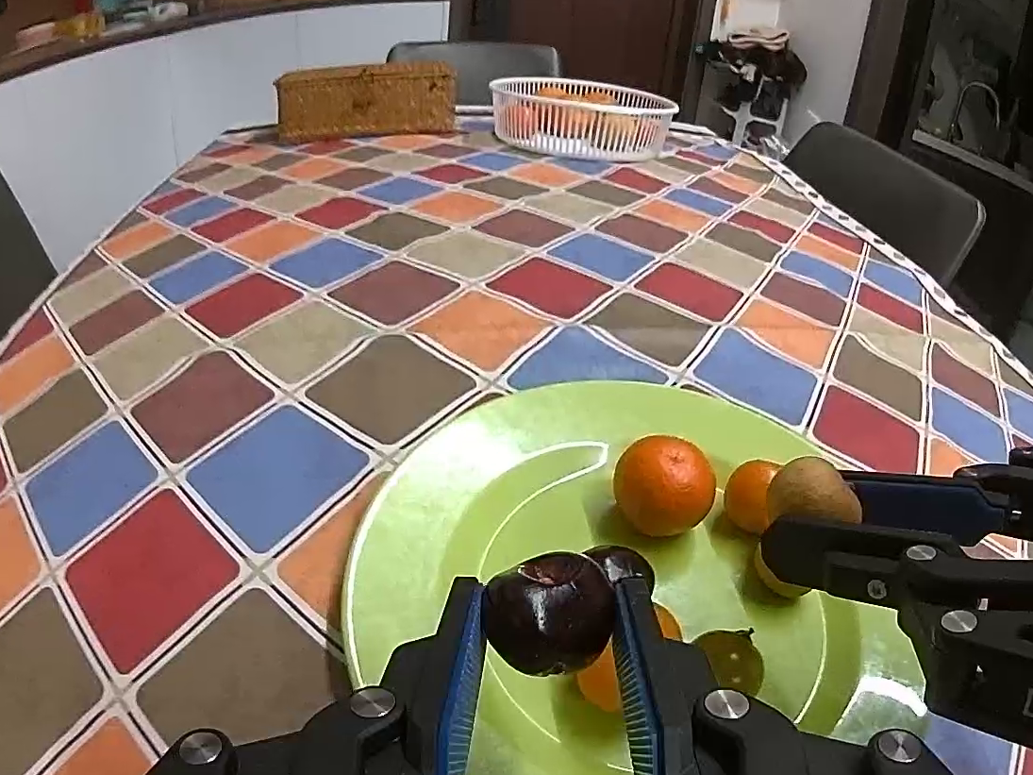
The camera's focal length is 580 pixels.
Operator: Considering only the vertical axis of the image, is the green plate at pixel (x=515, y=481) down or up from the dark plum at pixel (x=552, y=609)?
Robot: up
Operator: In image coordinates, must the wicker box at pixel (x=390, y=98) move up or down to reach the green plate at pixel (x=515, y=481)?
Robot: down
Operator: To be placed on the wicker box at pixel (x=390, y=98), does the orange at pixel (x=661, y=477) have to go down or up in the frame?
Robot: up
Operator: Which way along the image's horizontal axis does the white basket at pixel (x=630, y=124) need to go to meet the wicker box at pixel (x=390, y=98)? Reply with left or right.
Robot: left
